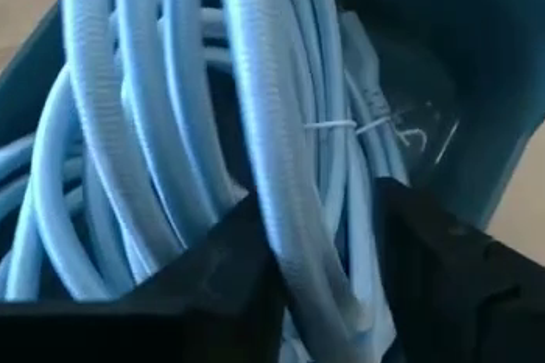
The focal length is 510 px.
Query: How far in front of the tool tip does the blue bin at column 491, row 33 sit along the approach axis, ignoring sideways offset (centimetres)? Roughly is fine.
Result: 8
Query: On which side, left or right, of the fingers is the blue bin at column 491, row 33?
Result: right
